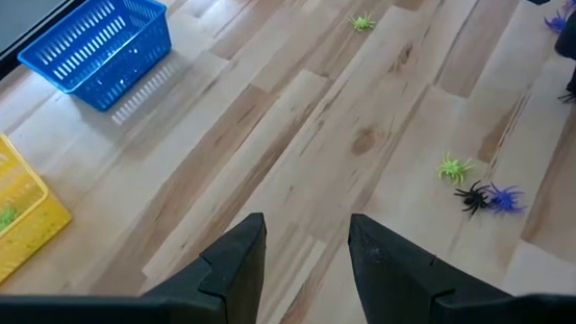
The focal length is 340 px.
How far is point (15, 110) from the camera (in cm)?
43.2
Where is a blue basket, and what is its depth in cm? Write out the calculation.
Pixel: (98, 50)
Opposite edges: (72, 12), (137, 79)
Size in pixels = √((137 - 72)² + (79 - 12)²) = 93 px
Physical size ≈ 12.1 cm
Distance = focal length × physical size / size in pixels = 340 × 12.1 / 93 = 44.2 cm
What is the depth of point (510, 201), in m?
0.294
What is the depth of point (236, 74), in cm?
40.8
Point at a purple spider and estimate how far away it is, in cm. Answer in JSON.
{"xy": [503, 196], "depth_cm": 29.7}
